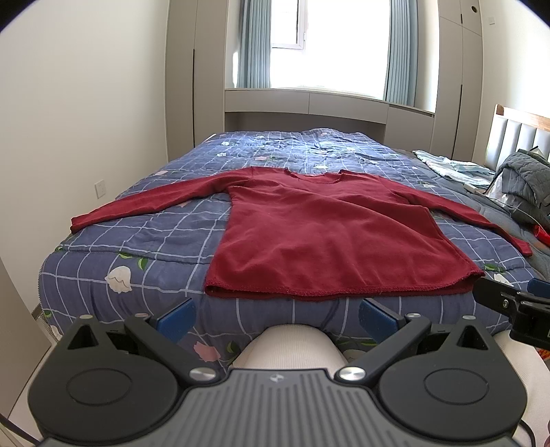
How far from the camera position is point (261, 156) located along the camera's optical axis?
903 millimetres

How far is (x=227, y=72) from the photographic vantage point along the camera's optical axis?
1801 millimetres

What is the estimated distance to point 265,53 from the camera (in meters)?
1.984

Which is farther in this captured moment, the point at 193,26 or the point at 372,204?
the point at 193,26

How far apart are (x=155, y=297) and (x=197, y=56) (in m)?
2.154

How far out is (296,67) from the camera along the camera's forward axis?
2.123 meters

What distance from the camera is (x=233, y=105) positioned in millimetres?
1892

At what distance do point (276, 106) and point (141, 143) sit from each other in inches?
43.71

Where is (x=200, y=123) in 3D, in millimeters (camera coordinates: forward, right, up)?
(1954, -665, 973)

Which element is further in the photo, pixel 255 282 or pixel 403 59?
pixel 403 59

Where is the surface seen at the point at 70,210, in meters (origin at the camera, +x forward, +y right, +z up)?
(1.003, -1.093, 0.145)

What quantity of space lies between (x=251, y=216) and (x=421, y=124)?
7.016ft

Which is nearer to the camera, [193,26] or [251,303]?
[251,303]

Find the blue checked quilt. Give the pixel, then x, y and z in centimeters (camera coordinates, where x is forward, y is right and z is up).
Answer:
(148, 248), at (35.6, -20.0, -1.6)

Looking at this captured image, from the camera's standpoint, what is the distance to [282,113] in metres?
2.047

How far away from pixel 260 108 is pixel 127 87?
3.518 ft

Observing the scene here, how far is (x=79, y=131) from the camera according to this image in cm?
97.1

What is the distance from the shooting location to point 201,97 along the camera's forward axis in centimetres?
183.7
